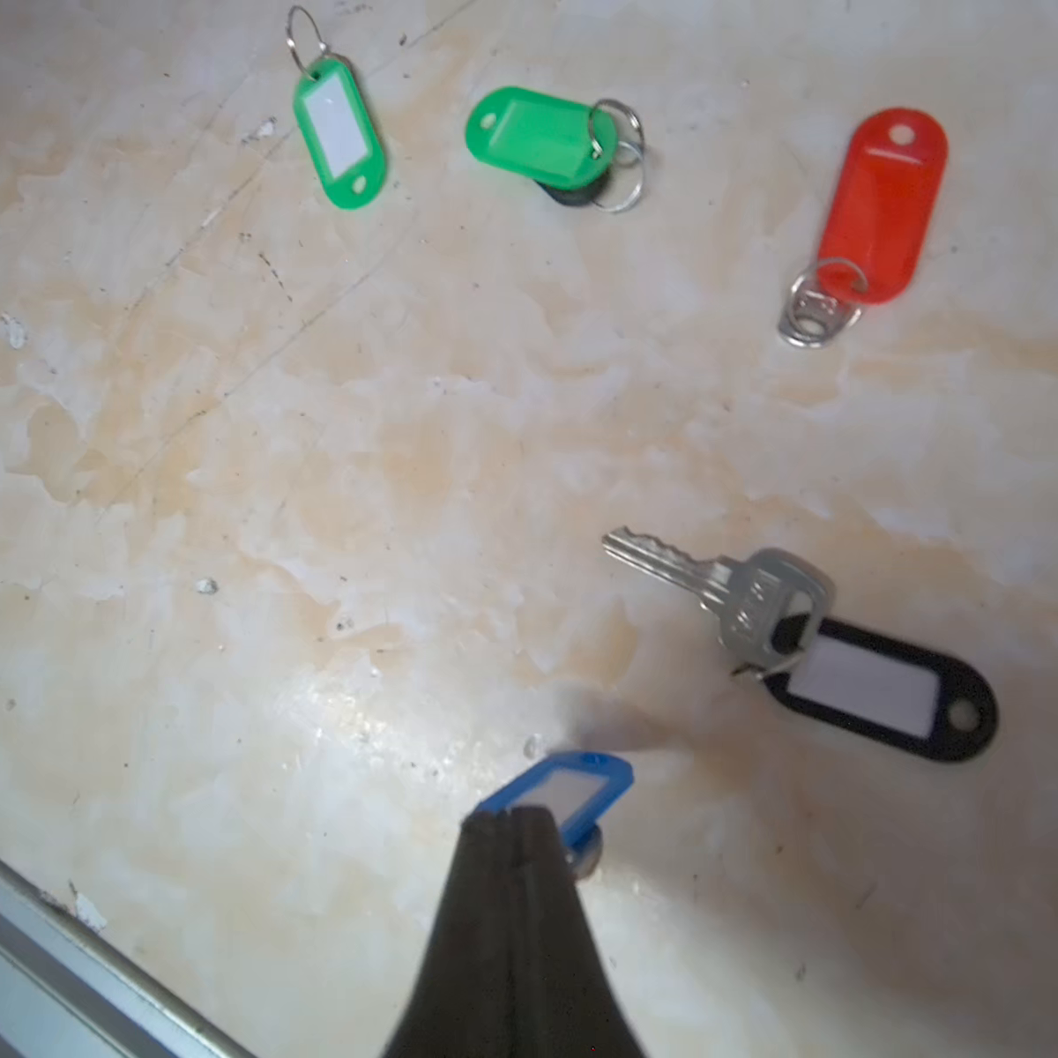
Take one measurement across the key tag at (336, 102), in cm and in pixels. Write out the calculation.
Physical size ≈ 2.2 cm
Endpoints: (296, 118), (359, 93)
Size in the image = √((359 − 296)² + (118 − 93)²) = 68 px
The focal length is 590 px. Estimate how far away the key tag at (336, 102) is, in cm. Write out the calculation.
Distance = focal length × physical size / size in the image = 590 × 2.2 / 68 = 19.1 cm
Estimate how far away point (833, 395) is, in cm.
14.6
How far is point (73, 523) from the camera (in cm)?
20.3
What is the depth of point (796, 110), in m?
0.155
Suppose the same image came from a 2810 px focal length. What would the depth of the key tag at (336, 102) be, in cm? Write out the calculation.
Distance = focal length × physical size / size in the image = 2810 × 2.2 / 68 = 90.9 cm
